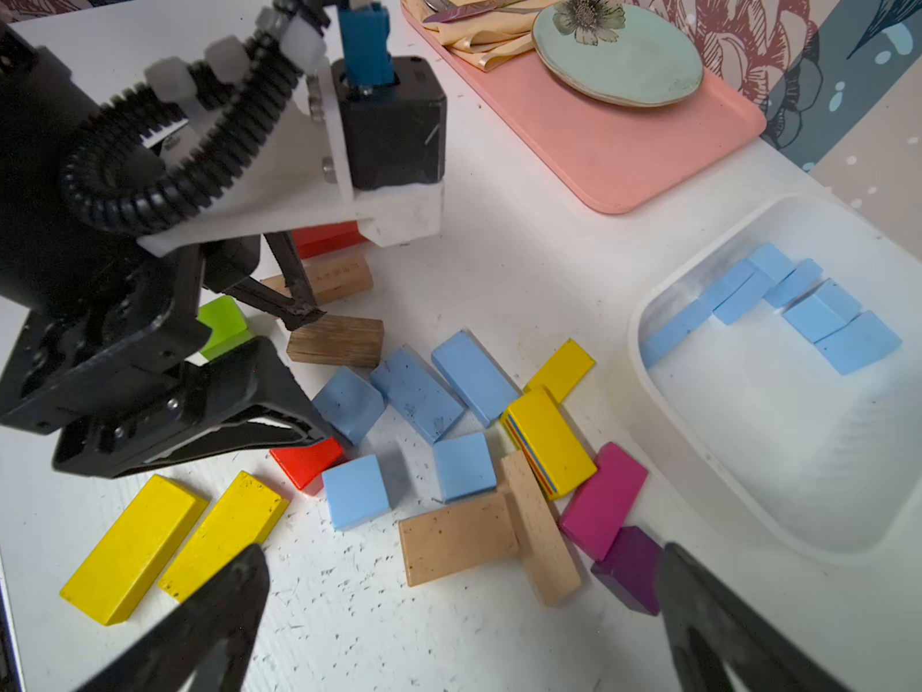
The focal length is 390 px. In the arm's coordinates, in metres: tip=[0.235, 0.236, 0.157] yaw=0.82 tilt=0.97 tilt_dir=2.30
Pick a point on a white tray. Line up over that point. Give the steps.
White tray: pixel (809, 457)
Going straight down, the gripper lands at: (434, 567)
Error right in the image ≈ 0.262 m
Error up in the image ≈ 0.065 m
Image right, in the arm's axes = (cos(yaw), sin(yaw)) = (cos(0.82), sin(0.82)) = (0.682, 0.731)
Image up, in the arm's axes = (-sin(yaw), cos(yaw)) = (-0.731, 0.682)
Move = error right * image right + error up * image up = 0.262 * (0.682, 0.731) + 0.065 * (-0.731, 0.682) = (0.131, 0.236) m
Goal = tip + move = (0.235, 0.236) + (0.131, 0.236) = (0.366, 0.472) m
Distance to move = sqrt(0.131^2 + 0.236^2) = 0.270 m
Lined up to begin with (within 0.02 m)? 0.270 >= 0.02, so no
